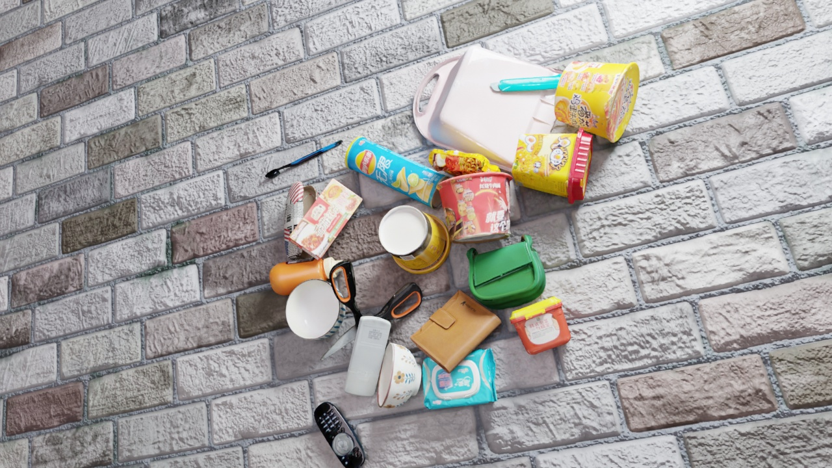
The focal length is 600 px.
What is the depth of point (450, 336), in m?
1.04
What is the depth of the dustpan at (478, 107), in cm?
118.2
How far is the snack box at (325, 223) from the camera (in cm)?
118.1
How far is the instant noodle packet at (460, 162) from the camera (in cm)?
109.8
